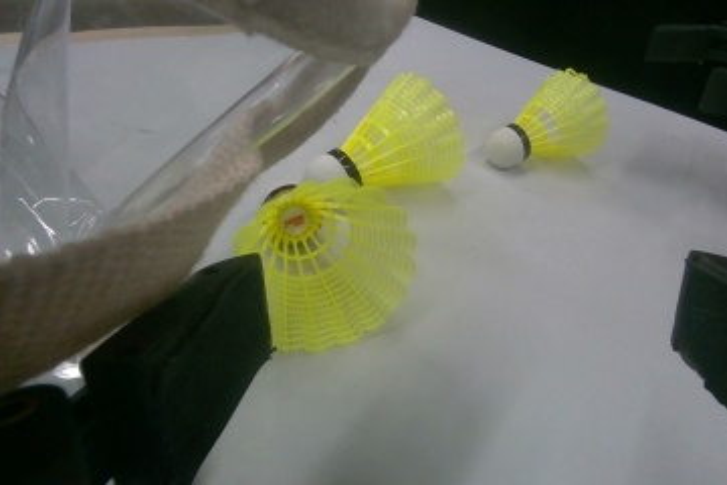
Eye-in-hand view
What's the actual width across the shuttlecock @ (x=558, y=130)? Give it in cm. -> ~4.9 centimetres.
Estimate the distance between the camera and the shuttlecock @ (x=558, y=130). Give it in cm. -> ~29.5 centimetres.
